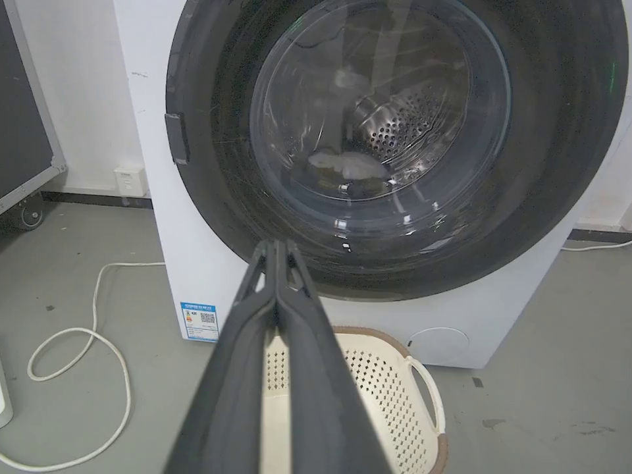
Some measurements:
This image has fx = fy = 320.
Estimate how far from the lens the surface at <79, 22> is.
The distance between the camera and the surface at <79, 22> comes out to 786mm.
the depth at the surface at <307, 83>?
The picture puts the surface at <307, 83> at a depth of 407mm.
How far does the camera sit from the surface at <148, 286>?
Seen from the camera, the surface at <148, 286> lies at a depth of 814mm.
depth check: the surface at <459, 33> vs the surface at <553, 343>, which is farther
From the camera's viewpoint, the farther of the surface at <459, 33> and the surface at <553, 343> is the surface at <553, 343>.
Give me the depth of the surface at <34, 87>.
From where the picture was taken, the surface at <34, 87> is about 855mm away.
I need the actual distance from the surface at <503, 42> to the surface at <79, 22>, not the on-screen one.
The estimated distance from the surface at <79, 22> to the surface at <503, 42> is 1031mm.
